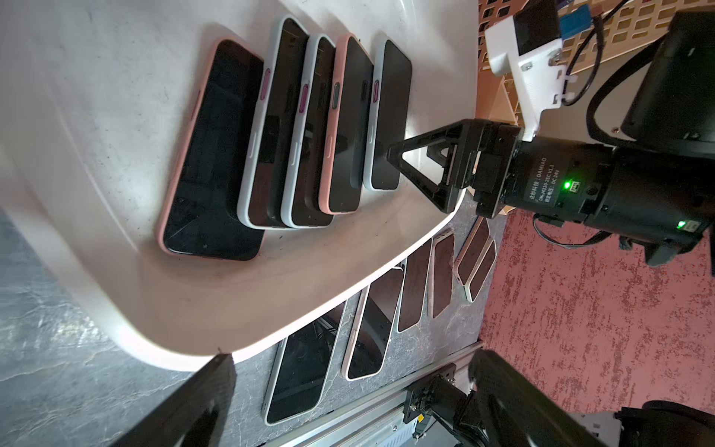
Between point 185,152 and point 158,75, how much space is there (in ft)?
0.152

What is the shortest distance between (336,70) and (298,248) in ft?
0.513

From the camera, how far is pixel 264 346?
155 millimetres

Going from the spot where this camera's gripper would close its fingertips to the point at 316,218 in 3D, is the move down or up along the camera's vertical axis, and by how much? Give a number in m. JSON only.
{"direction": "up", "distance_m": 0.053}

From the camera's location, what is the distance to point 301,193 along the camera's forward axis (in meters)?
0.213

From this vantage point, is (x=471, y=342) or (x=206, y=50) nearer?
(x=206, y=50)

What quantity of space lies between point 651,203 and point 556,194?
4.8 cm

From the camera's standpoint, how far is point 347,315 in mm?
320

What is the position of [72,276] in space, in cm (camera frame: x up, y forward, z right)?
(-2.0, 9.6, -10.9)

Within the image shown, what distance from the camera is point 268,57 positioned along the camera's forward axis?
18.5 cm

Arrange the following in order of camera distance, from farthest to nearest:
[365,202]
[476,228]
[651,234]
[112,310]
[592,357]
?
[592,357] → [476,228] → [365,202] → [651,234] → [112,310]

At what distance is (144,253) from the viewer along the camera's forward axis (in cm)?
16.8

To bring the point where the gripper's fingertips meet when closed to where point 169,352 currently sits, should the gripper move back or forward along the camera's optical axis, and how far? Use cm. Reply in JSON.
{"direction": "forward", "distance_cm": 2.8}

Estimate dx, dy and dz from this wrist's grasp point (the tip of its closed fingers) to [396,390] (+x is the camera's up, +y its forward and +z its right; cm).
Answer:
(-23.2, 35.2, 7.4)

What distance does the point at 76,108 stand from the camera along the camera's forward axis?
0.139 metres

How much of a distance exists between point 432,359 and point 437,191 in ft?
1.445

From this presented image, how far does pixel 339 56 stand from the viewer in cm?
22.0

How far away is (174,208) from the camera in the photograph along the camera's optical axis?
0.170 metres

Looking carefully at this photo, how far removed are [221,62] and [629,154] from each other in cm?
28.3

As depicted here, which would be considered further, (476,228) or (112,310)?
(476,228)

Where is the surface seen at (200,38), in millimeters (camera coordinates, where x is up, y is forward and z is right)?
(117, 171, -106)

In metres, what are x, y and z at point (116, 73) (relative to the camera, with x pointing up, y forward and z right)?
(0.082, 0.147, -0.141)

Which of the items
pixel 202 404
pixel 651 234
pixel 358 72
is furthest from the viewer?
pixel 358 72

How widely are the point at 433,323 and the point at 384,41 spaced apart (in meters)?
0.457

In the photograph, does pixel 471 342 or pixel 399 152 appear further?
pixel 471 342

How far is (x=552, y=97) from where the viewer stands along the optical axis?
0.204 meters

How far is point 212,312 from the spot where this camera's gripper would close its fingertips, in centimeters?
11.9
